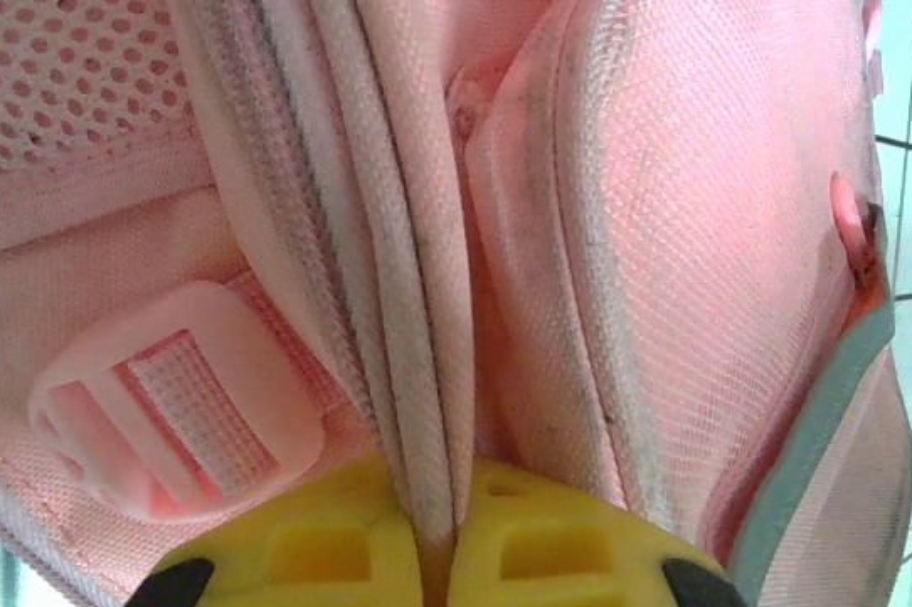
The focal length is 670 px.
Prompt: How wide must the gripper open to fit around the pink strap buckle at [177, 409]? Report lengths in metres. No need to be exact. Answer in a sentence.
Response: The real width of the pink strap buckle at [177, 409] is roughly 0.04 metres.

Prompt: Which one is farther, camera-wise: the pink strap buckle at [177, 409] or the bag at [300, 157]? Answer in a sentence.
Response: Checking the pink strap buckle at [177, 409] against the bag at [300, 157], the farther from the camera turns out to be the pink strap buckle.

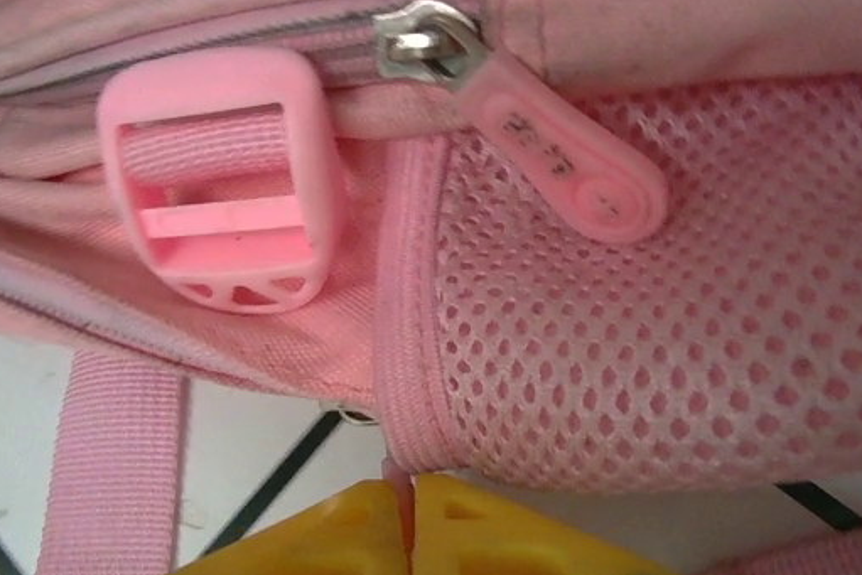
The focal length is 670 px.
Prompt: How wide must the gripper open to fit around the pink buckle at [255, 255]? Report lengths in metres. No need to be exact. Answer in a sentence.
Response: The real width of the pink buckle at [255, 255] is roughly 0.03 metres.

